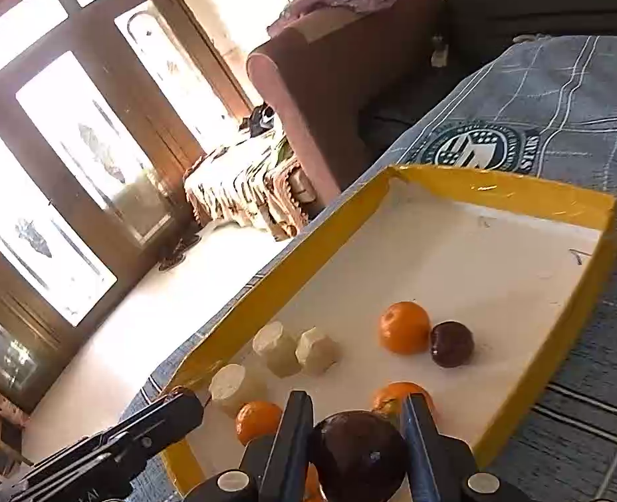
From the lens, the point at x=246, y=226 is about 258 centimetres away.
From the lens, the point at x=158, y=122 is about 293 centimetres away.
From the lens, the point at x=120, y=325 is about 261 centimetres away.
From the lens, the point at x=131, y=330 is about 244 centimetres away.
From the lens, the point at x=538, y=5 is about 111 centimetres away.
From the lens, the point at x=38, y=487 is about 12 centimetres away.
